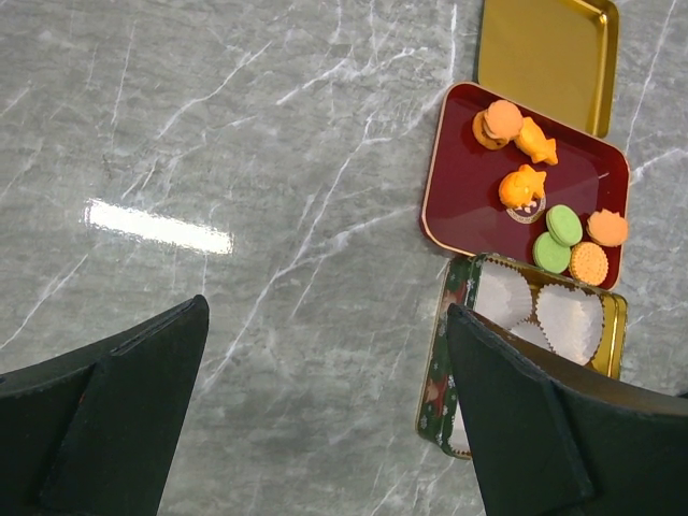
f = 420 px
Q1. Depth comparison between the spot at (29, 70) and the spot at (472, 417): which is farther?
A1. The spot at (29, 70).

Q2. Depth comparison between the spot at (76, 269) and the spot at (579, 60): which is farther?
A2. The spot at (579, 60).

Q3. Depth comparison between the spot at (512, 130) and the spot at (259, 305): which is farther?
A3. The spot at (512, 130).

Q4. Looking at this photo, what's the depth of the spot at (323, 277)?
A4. 36.4 cm.

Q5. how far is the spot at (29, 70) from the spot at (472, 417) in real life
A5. 37.9 cm.

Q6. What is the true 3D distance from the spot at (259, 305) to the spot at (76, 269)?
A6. 13.7 cm.

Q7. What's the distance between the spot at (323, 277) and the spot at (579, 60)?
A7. 39.9 cm.

